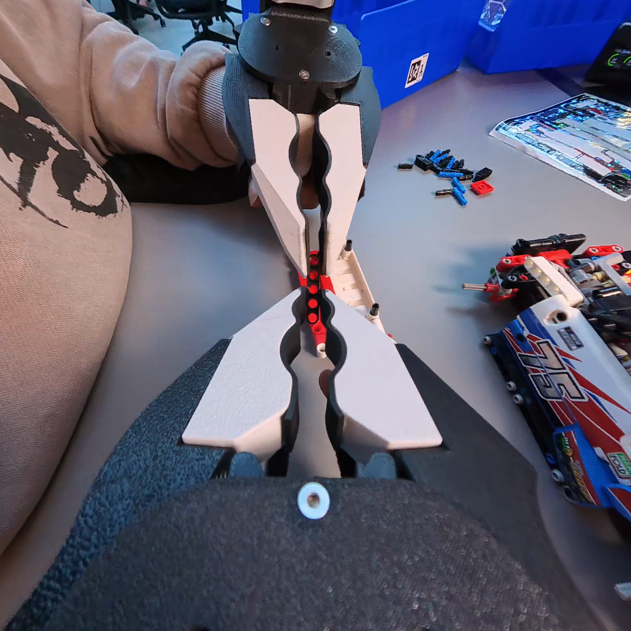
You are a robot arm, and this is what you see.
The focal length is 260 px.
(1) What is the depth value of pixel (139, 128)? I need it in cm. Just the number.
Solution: 25.7
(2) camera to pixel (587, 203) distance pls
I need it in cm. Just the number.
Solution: 25.7
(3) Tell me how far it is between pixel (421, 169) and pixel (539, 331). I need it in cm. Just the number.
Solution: 22.8
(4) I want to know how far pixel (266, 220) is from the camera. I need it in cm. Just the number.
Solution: 26.4
